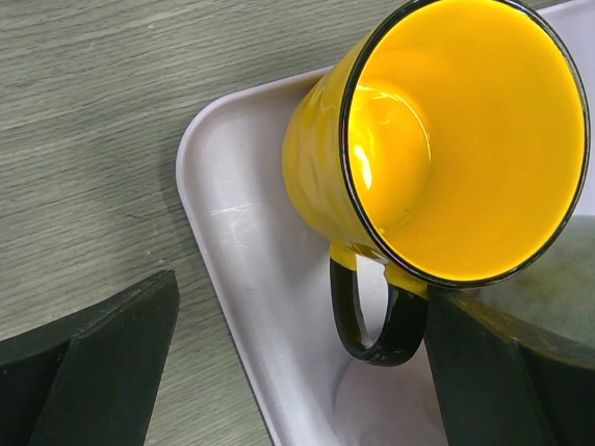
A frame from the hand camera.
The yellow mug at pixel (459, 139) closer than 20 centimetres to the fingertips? Yes.
